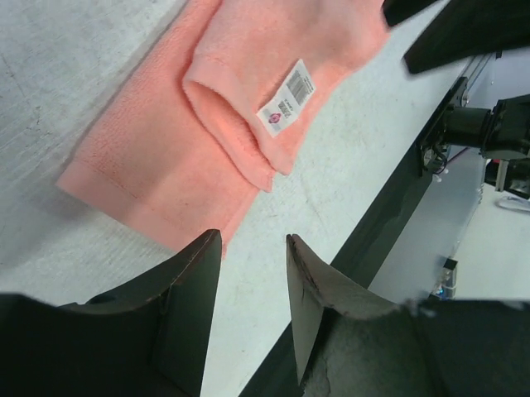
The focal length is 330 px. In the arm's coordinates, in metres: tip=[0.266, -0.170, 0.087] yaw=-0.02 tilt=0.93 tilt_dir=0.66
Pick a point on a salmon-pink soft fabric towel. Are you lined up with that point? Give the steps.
Salmon-pink soft fabric towel: at (179, 156)
Going straight down, the gripper lands at: (166, 199)
Gap right in the picture ≈ 0.011 m
Gap up in the picture ≈ 0.025 m
Picture right, in the arm's axes = (cos(yaw), sin(yaw)) = (cos(-0.02), sin(-0.02)) = (1.000, -0.020)
Picture up, in the arm's axes = (-sin(yaw), cos(yaw)) = (0.020, 1.000)
Move = gap right × picture right + gap up × picture up = 0.011 × (1.000, -0.020) + 0.025 × (0.020, 1.000) = (0.011, 0.025) m
New position = tip + move = (0.266, -0.170) + (0.011, 0.025) = (0.277, -0.145) m
Length of the move = √(0.011² + 0.025²) = 0.027 m
Lined up (within 0.02 m)? 0.027 ≥ 0.02, so no
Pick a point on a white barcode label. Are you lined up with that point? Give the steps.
White barcode label: at (282, 111)
Going straight down, the gripper lands at: (166, 199)
Gap right in the picture ≈ 0.080 m
Gap up in the picture ≈ 0.049 m
Picture right, in the arm's axes = (cos(yaw), sin(yaw)) = (cos(-0.02), sin(-0.02)) = (1.000, -0.020)
Picture up, in the arm's axes = (-sin(yaw), cos(yaw)) = (0.020, 1.000)
Move = gap right × picture right + gap up × picture up = 0.080 × (1.000, -0.020) + 0.049 × (0.020, 1.000) = (0.081, 0.047) m
New position = tip + move = (0.266, -0.170) + (0.081, 0.047) = (0.347, -0.123) m
Length of the move = √(0.081² + 0.047²) = 0.094 m
Lined up (within 0.02 m)? 0.094 ≥ 0.02, so no
